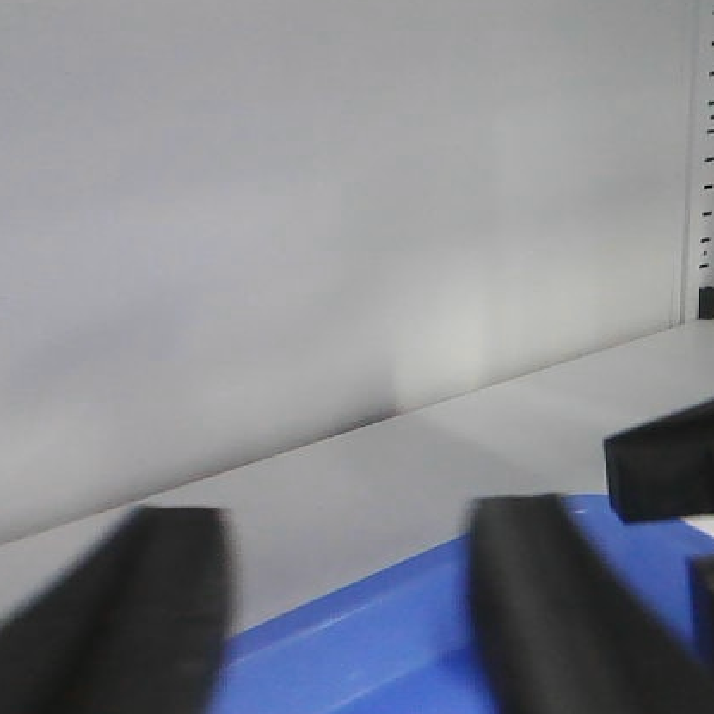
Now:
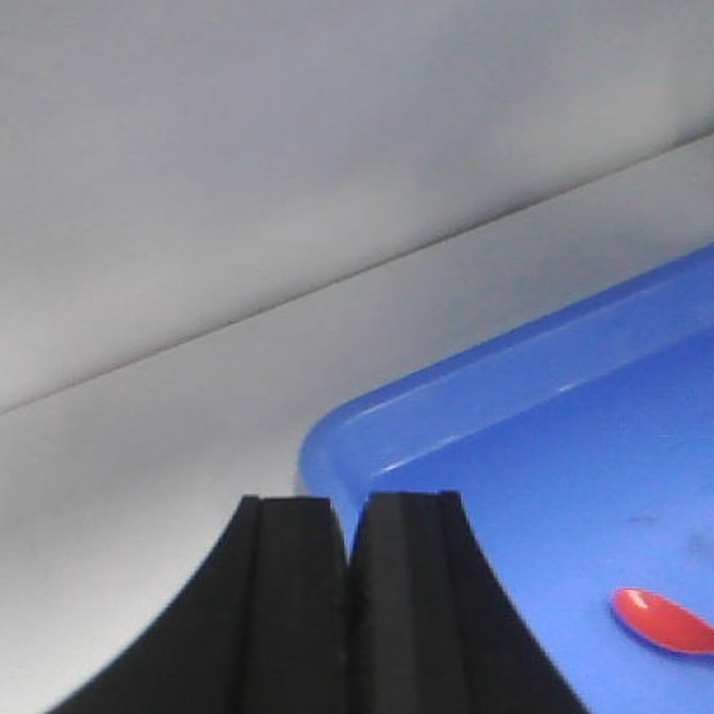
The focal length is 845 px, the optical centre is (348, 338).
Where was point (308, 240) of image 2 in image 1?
out of view
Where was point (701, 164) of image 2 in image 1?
[426, 434]
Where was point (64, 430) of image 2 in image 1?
out of view
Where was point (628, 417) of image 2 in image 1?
out of view
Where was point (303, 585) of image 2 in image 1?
on the gripper
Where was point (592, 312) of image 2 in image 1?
[264, 643]
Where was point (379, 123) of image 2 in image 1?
[51, 356]
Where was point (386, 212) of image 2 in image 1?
[53, 465]
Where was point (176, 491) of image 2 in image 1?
out of view
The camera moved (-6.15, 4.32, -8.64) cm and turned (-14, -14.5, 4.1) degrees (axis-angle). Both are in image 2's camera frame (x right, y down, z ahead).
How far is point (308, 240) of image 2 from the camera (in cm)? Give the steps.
Match in image 1: out of view, so can't triangulate
Depth by eye ≈ 55.6 cm
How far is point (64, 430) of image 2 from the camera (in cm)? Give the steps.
Match in image 1: out of view, so can't triangulate
Depth by eye ≈ 50.0 cm
